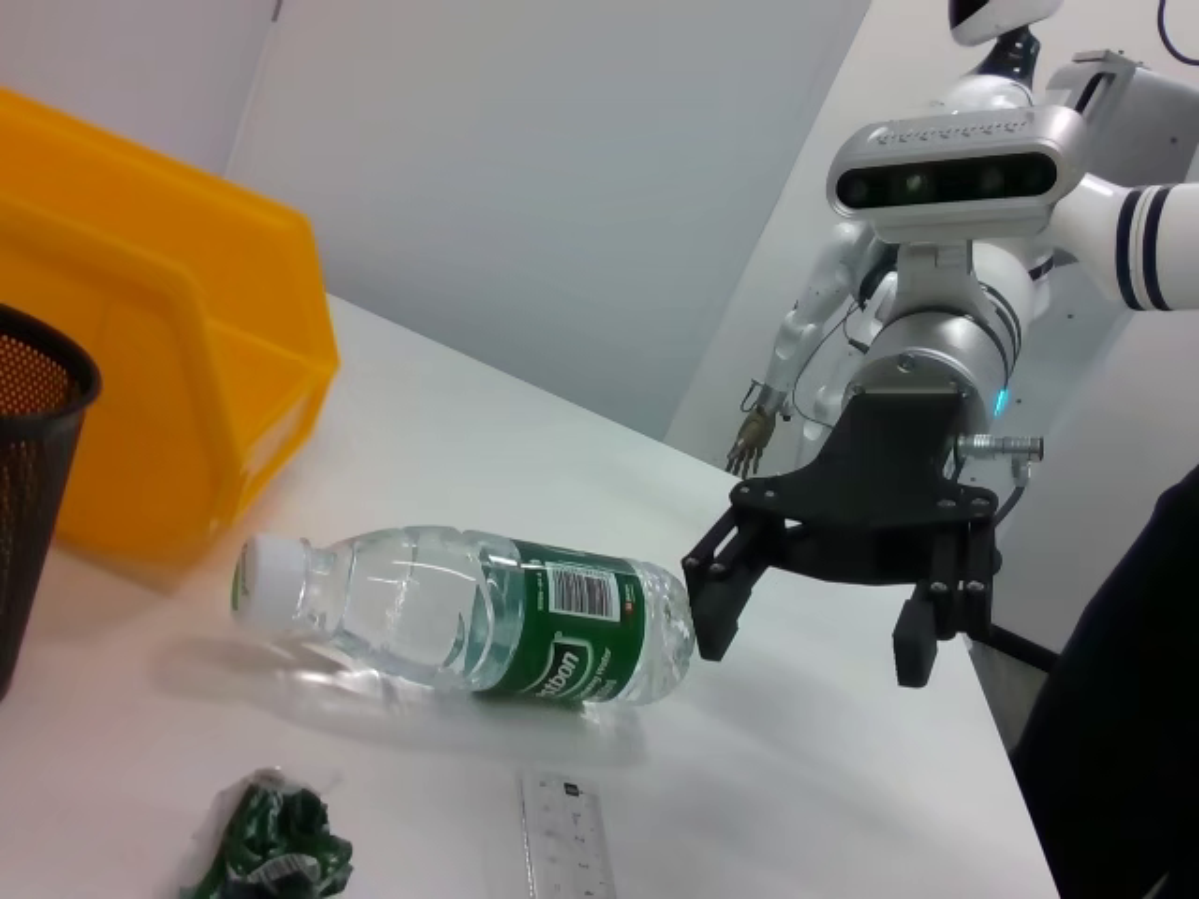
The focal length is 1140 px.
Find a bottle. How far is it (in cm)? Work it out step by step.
Pixel: (443, 607)
Opposite edges: (453, 685), (476, 533)
Size in the image = sqrt((476 - 453)^2 + (685 - 533)^2) = 154 px
Actual size ≈ 5.7 cm
Depth = focal length * actual size / size in the image = 1140 * 5.7 / 154 = 42.2 cm
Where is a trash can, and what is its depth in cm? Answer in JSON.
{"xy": [47, 375], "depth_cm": 34.0}
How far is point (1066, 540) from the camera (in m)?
2.73
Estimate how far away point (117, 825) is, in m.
0.32
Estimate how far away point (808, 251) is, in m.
2.69
